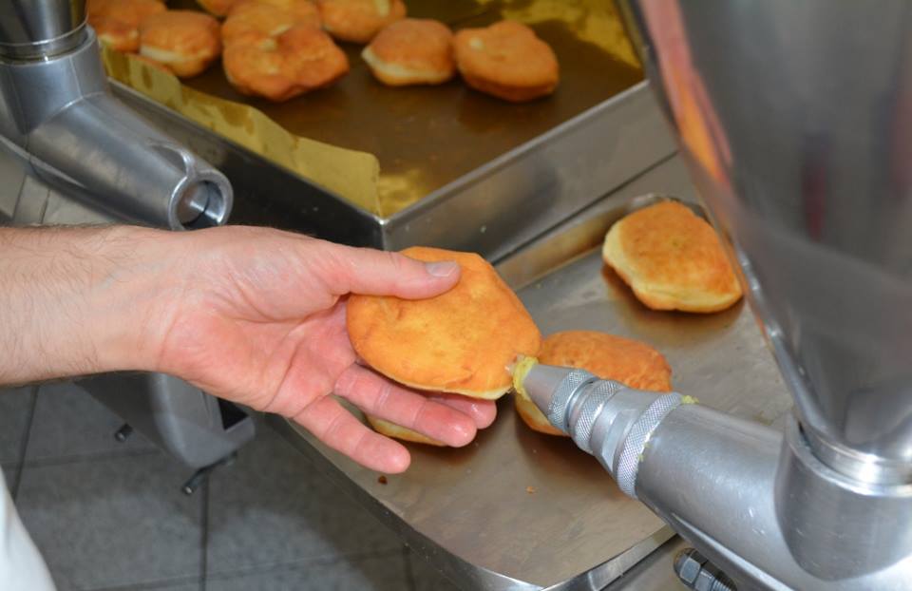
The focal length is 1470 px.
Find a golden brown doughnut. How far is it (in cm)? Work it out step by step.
Location: (446, 332)
Edges: (349, 332), (537, 332)
Size in pixels = 537 - 349 = 188 px
Physical size ~ 9.9 cm
Depth = focal length * physical size / size in pixels = 1470 * 9.9 / 188 = 77.4 cm
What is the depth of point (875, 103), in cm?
42.1
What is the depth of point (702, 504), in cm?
52.5
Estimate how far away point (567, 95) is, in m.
1.060
